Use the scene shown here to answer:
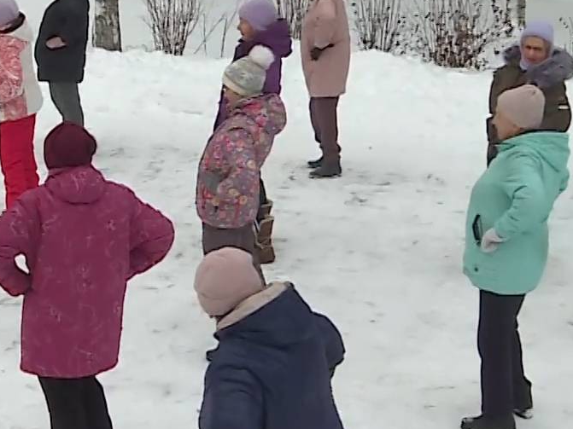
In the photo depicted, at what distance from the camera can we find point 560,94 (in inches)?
300

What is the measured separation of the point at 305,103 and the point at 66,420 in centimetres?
686

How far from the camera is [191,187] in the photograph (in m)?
9.14

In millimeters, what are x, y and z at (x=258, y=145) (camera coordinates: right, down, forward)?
(-151, -354, 6169)

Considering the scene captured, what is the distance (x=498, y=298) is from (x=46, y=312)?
2034 mm

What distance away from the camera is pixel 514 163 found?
5.28m

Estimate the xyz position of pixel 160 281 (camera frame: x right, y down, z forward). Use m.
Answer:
(-0.78, 0.42, 7.33)

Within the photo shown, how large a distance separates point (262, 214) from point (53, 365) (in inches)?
120

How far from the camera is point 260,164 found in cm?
630

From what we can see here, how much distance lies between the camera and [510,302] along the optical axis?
17.6ft

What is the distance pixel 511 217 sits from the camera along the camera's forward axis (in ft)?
17.1

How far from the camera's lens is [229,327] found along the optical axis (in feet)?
10.8

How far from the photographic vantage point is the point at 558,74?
7.60 metres

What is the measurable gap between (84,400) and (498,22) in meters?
11.7

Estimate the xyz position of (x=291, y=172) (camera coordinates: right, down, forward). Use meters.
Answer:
(0.03, -0.33, 9.44)

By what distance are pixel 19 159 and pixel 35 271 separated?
3425 millimetres

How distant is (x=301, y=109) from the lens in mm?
11140

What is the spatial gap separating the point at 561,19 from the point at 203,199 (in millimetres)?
13362
